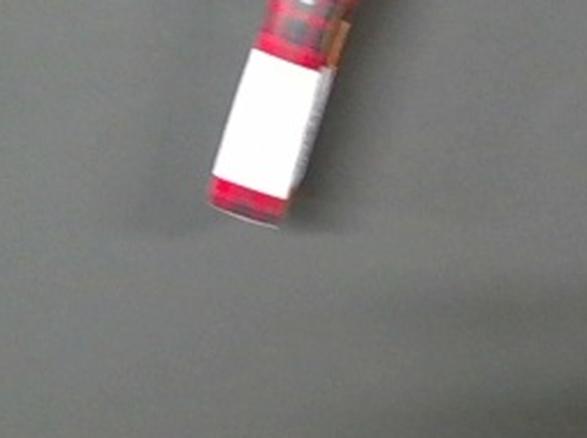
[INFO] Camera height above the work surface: 23.8 inches
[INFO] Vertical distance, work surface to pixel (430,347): 0.0 inches
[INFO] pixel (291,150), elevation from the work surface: 3.9 inches
